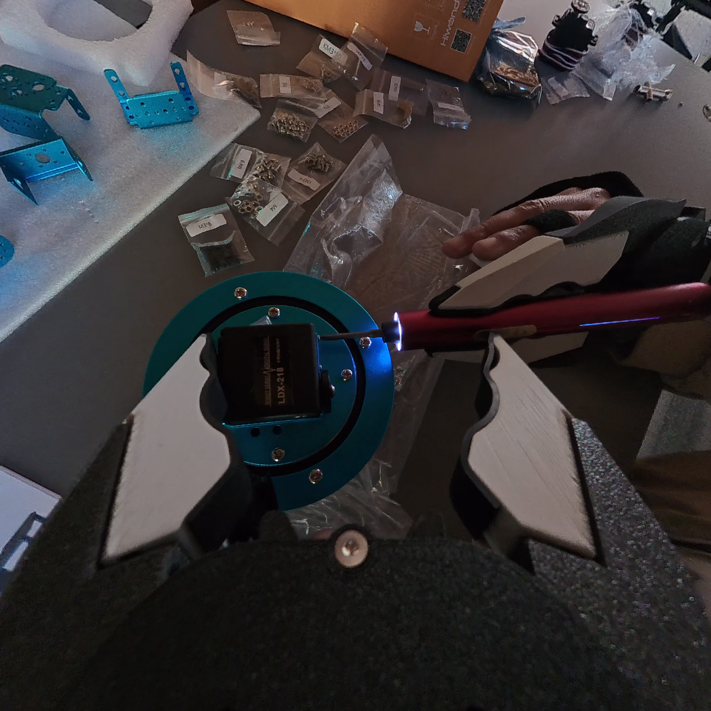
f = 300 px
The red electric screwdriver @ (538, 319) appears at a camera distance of 14.4 centimeters.
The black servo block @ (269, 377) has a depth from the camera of 12.3 centimeters.
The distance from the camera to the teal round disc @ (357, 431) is 14.7 centimeters.
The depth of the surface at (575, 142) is 33.5 centimeters.
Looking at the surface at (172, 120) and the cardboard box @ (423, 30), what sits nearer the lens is the surface at (172, 120).
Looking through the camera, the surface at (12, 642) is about 4.4 centimeters away.
